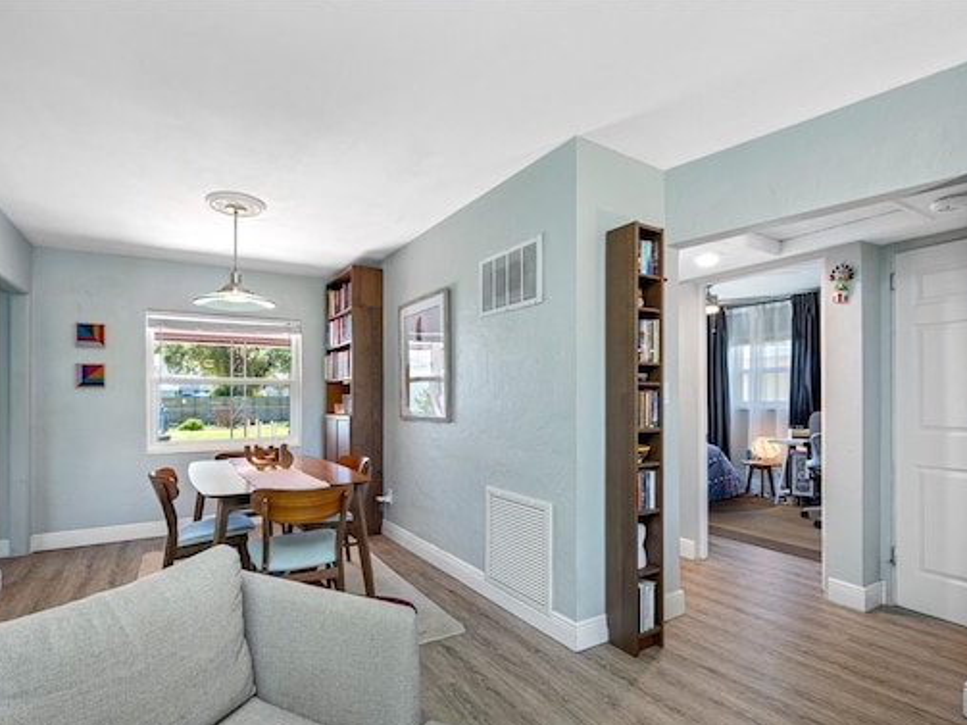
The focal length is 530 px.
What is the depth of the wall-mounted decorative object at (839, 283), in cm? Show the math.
Edge pixels: (844, 262), (836, 304)
True span ≈ 26.9 cm
Apparent span = √((844 − 836)² + (304 − 262)²) = 43 px
Distance from the camera = focal length × true span / apparent span = 530 × 26.9 / 43 = 331.6 cm
